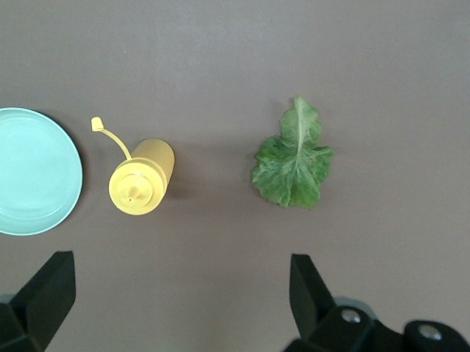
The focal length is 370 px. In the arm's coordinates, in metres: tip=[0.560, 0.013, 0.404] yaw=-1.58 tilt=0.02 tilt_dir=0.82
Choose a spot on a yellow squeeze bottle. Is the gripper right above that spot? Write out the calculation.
Yellow squeeze bottle: at (139, 182)
Spot straight below the gripper: (203, 140)
Gap right in the picture ≈ -0.068 m
Gap up in the picture ≈ -0.021 m
Picture right, in the arm's axes = (cos(yaw), sin(yaw)) = (cos(-1.58), sin(-1.58)) = (-0.009, -1.000)
Picture up, in the arm's axes = (-sin(yaw), cos(yaw)) = (1.000, -0.009)
Move = gap right × picture right + gap up × picture up = -0.068 × (-0.009, -1.000) + (-0.021) × (1.000, -0.009) = (-0.020, 0.068) m
Goal = tip + move = (0.560, 0.013) + (-0.020, 0.068) = (0.540, 0.081) m
Length of the move = √((-0.020)² + 0.068²) = 0.071 m
Lined up (within 0.02 m)? 0.071 ≥ 0.02, so no
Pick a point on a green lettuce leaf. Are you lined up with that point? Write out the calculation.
Green lettuce leaf: at (291, 170)
Spot straight below the gripper: (203, 140)
Gap right in the picture ≈ 0.130 m
Gap up in the picture ≈ -0.044 m
Picture right, in the arm's axes = (cos(yaw), sin(yaw)) = (cos(-1.58), sin(-1.58)) = (-0.009, -1.000)
Picture up, in the arm's axes = (-sin(yaw), cos(yaw)) = (1.000, -0.009)
Move = gap right × picture right + gap up × picture up = 0.130 × (-0.009, -1.000) + (-0.044) × (1.000, -0.009) = (-0.045, -0.130) m
Goal = tip + move = (0.560, 0.013) + (-0.045, -0.130) = (0.515, -0.117) m
Length of the move = √((-0.045)² + (-0.130)²) = 0.138 m
Lined up (within 0.02 m)? 0.138 ≥ 0.02, so no
